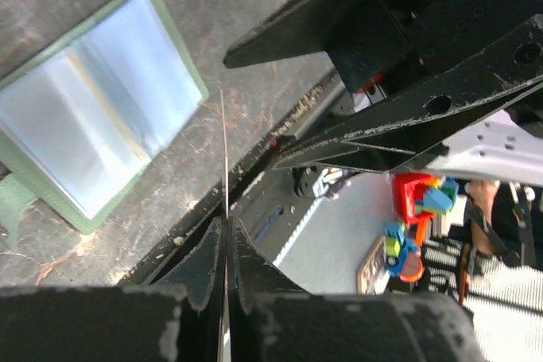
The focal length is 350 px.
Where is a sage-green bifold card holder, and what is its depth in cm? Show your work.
Position in the image: (77, 118)
Edges: (34, 56), (129, 188)
Span in pixels = √((129 - 34)² + (188 - 56)²) = 163 px
True span ≈ 10.4 cm
Depth = focal length · true span / span in pixels = 350 · 10.4 / 163 = 22.3 cm
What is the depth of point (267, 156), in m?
0.402
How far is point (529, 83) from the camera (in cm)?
13.1
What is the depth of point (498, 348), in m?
3.119
